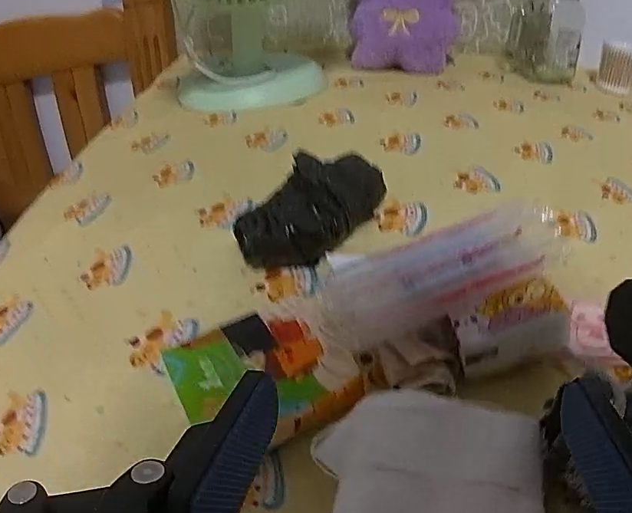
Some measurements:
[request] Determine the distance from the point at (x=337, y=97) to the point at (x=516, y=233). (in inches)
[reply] 13.5 inches
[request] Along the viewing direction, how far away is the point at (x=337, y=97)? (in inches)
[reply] 19.0 inches
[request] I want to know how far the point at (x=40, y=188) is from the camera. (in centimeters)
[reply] 79.0 centimeters
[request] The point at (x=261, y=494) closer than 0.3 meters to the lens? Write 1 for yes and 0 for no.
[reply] 1
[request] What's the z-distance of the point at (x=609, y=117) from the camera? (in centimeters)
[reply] 43.9 centimeters
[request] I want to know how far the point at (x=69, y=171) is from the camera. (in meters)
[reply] 0.385 meters
